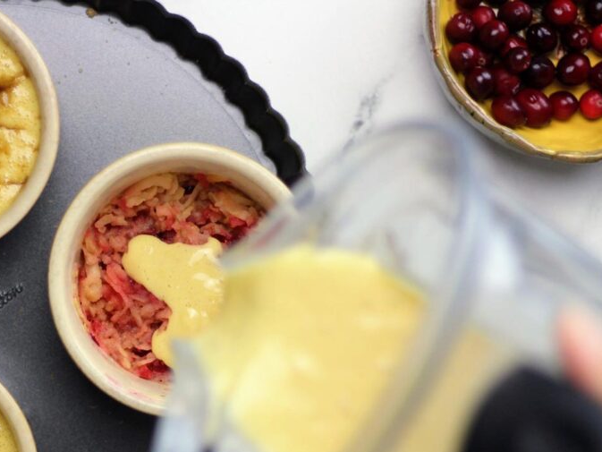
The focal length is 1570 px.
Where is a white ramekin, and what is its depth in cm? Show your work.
Position in the image: (81, 223)
Edges: (74, 360), (197, 144)
Size in the image = √((197 - 74)² + (360 - 144)²) = 249 px
Real size ≈ 8.4 cm
Depth = focal length × real size / size in the image = 1570 × 8.4 / 249 = 53.0 cm
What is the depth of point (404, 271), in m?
0.39
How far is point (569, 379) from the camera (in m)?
0.38
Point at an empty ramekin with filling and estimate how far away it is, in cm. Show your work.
Position in the image: (149, 260)
Edges: (85, 374), (215, 147)
Size in the image = √((215 - 85)² + (374 - 147)²) = 262 px
Real size ≈ 9.2 cm
Depth = focal length × real size / size in the image = 1570 × 9.2 / 262 = 55.1 cm
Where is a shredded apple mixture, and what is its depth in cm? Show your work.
Position in the image: (168, 223)
Edges: (97, 342), (205, 175)
Size in the image = √((205 - 97)² + (342 - 175)²) = 199 px
Real size ≈ 7.0 cm
Depth = focal length × real size / size in the image = 1570 × 7.0 / 199 = 55.2 cm
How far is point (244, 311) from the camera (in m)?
0.41
